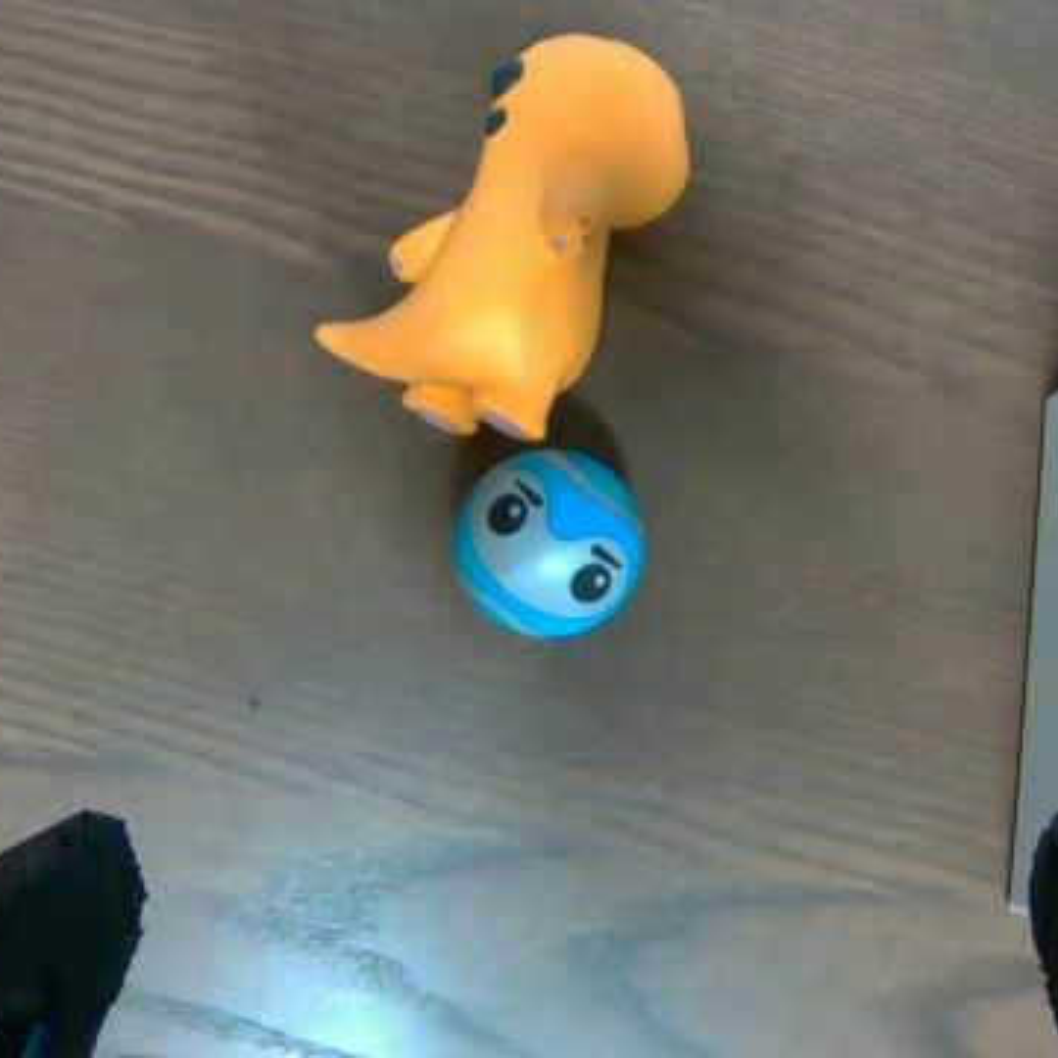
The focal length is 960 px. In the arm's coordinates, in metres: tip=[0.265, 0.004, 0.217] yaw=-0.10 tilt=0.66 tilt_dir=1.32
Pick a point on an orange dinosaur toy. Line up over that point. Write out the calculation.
Orange dinosaur toy: at (486, 336)
Going straight down, the gripper lands at: (494, 763)
Gap right in the image ≈ -0.007 m
Gap up in the image ≈ 0.126 m
Image right, in the arm's axes = (cos(yaw), sin(yaw)) = (cos(-0.10), sin(-0.10)) = (0.995, -0.100)
Image up, in the arm's axes = (-sin(yaw), cos(yaw)) = (0.100, 0.995)
Move = gap right * image right + gap up * image up = -0.007 * (0.995, -0.100) + 0.126 * (0.100, 0.995) = (0.006, 0.126) m
Target = tip + move = (0.265, 0.004) + (0.006, 0.126) = (0.271, 0.130) m
Length of the move = sqrt(0.006^2 + 0.126^2) = 0.126 m
Lined up already (within 0.02 m)? 0.126 >= 0.02, so no
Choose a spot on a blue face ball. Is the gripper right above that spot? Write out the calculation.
Blue face ball: at (551, 530)
Going straight down, the gripper lands at: (494, 763)
Gap right in the image ≈ 0.012 m
Gap up in the image ≈ 0.068 m
Image right, in the arm's axes = (cos(yaw), sin(yaw)) = (cos(-0.10), sin(-0.10)) = (0.995, -0.100)
Image up, in the arm's axes = (-sin(yaw), cos(yaw)) = (0.100, 0.995)
Move = gap right * image right + gap up * image up = 0.012 * (0.995, -0.100) + 0.068 * (0.100, 0.995) = (0.019, 0.066) m
Target = tip + move = (0.265, 0.004) + (0.019, 0.066) = (0.284, 0.070) m
Length of the move = sqrt(0.019^2 + 0.066^2) = 0.069 m
Lined up (within 0.02 m)? 0.069 >= 0.02, so no
